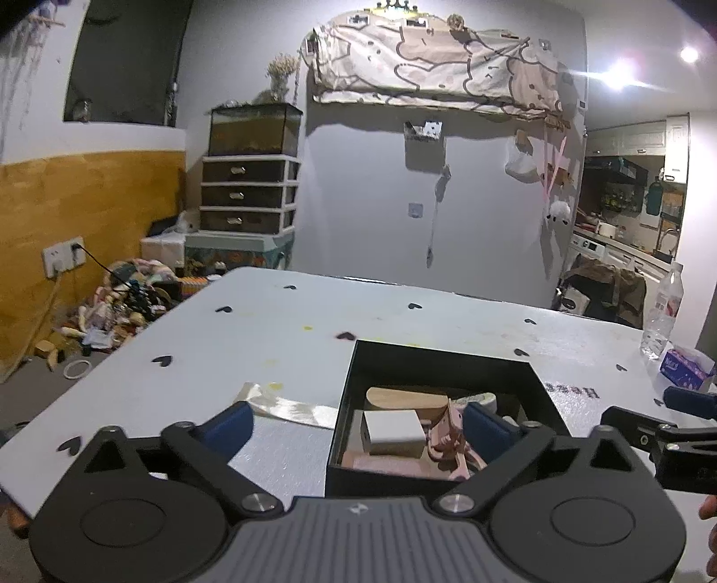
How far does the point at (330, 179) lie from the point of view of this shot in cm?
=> 122
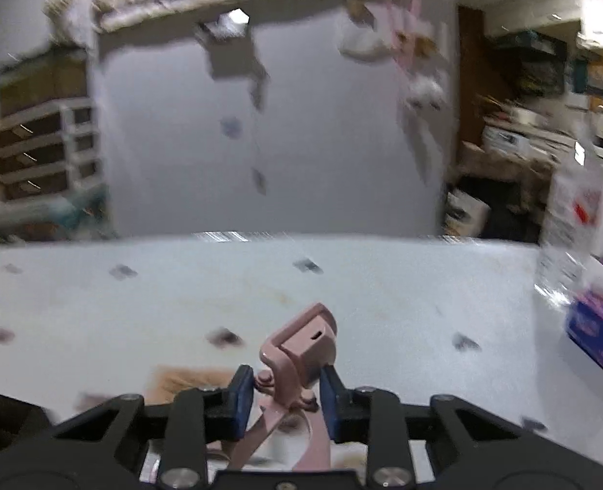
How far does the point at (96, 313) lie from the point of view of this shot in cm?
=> 37
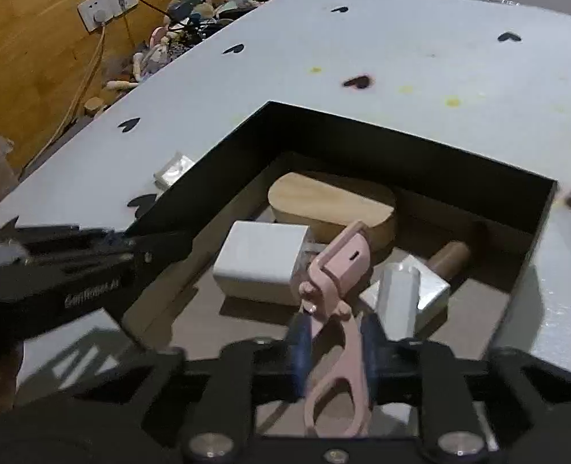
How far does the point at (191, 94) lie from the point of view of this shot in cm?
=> 48
